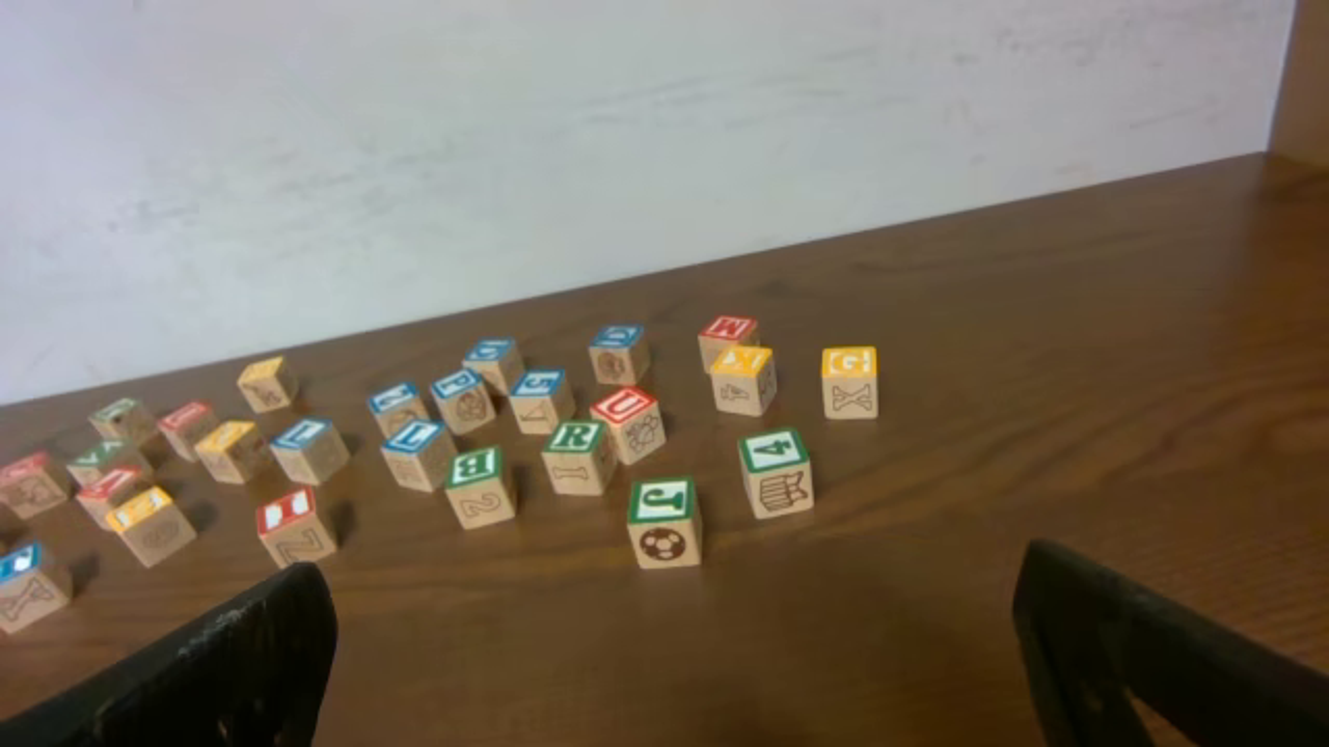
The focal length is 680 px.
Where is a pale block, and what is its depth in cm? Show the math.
Location: (482, 490)
Opposite edges: (471, 453), (489, 524)
Size in pixels = sqrt((489 - 471)**2 + (524 - 453)**2) = 73 px
Physical size ~ 4.0 cm
Depth = focal length * physical size / size in pixels = 680 * 4.0 / 73 = 37.3 cm
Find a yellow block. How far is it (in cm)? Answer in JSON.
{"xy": [740, 362], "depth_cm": 40.6}
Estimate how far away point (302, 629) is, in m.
0.09
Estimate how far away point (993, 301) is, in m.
0.47
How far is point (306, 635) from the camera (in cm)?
8.6
